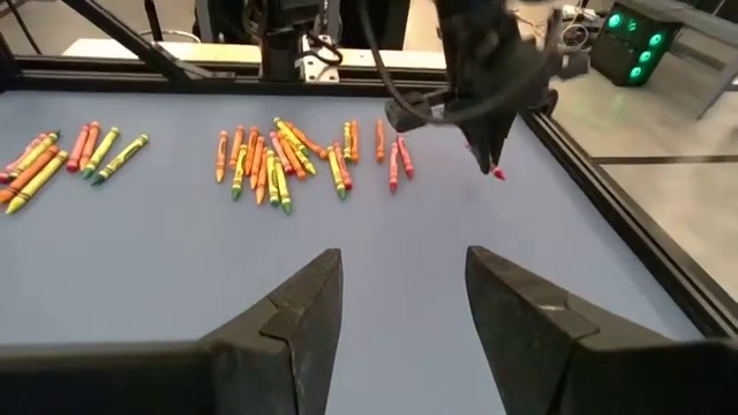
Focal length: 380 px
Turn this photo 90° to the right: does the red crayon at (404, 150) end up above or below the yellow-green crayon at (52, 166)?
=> Below.
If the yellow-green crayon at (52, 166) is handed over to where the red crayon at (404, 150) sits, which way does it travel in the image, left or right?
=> Right.
